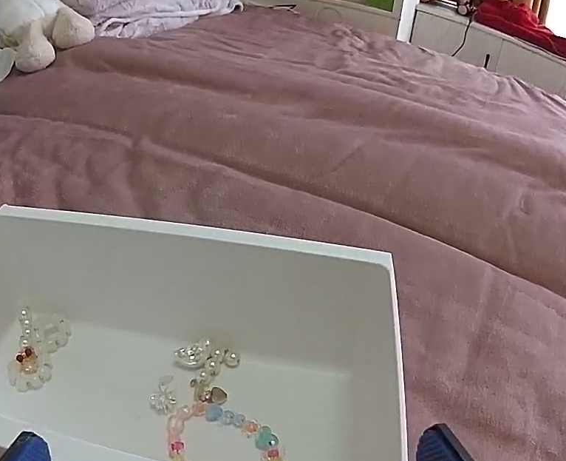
Estimate how far from the lens the spot at pixel column 328, row 98 is. (in m) No need to be exact. -> 0.68
distance from camera to the spot at pixel column 158, row 228, in m? No need to be exact. -> 0.29
Looking at this photo, what's the depth of the spot at pixel column 406, row 45, in m? No need to be exact. -> 1.24
